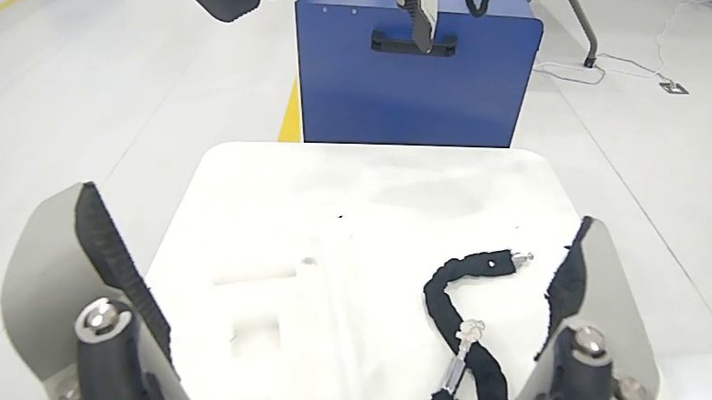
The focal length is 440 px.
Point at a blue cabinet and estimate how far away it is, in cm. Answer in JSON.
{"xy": [415, 100], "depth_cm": 79.6}
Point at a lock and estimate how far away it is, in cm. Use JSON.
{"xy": [473, 350], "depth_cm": 45.9}
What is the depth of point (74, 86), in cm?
219.9
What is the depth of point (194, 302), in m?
0.485
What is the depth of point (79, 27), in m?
2.810
